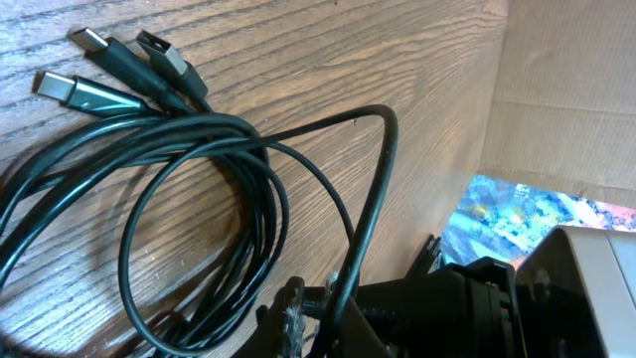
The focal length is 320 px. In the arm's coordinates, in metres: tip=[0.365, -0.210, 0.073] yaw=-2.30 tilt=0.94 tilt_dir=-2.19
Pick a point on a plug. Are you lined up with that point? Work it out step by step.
Plug: pixel (89, 97)
Going straight down, the gripper lands at: (160, 213)
Offset right in the image ~ -0.020 m
Offset up in the image ~ 0.052 m
Image right, in the arm's axes = (cos(yaw), sin(yaw)) = (cos(-2.30), sin(-2.30)) = (-0.666, -0.746)
Image up, in the arm's axes = (-sin(yaw), cos(yaw)) = (0.746, -0.666)
Move = offset right * image right + offset up * image up = -0.020 * (-0.666, -0.746) + 0.052 * (0.746, -0.666) = (0.052, -0.020) m
Target = tip + move = (0.365, -0.210) + (0.052, -0.020) = (0.417, -0.230) m
Distance to move = sqrt(0.052**2 + (-0.020)**2) = 0.056 m
Lined up (within 0.02 m)? 0.056 >= 0.02, so no
